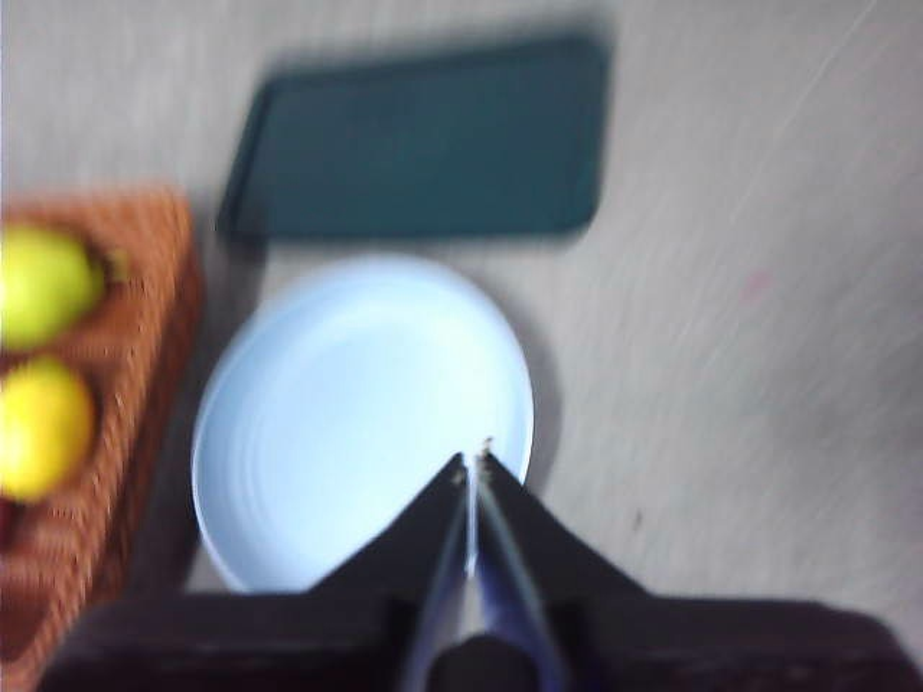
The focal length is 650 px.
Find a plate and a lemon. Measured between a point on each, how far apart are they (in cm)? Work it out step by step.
Plate: at (355, 418), depth: about 37.4 cm
Lemon: at (45, 427), depth: about 38.9 cm
Gap across the image: about 18.7 cm
Depth gap = 38.9 - 37.4 = 1.5 cm
Distance = sqrt(gap across the image^2 + depth gap^2) = sqrt(18.7^2 + 1.5^2) = 18.8 cm
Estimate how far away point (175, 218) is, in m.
0.389
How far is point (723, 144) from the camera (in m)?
0.354
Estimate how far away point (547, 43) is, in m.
0.404
